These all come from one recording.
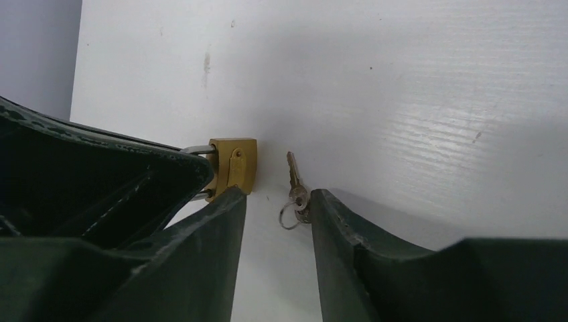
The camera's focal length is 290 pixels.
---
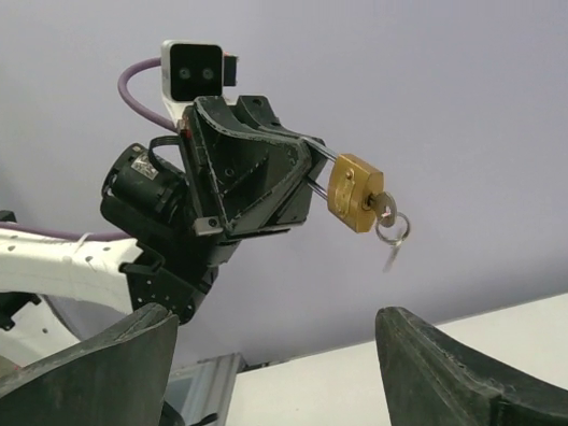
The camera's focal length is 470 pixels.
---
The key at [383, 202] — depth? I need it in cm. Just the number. 21
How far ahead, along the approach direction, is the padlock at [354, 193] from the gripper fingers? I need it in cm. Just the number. 7
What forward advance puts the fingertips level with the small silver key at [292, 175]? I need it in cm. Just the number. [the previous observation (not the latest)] 2
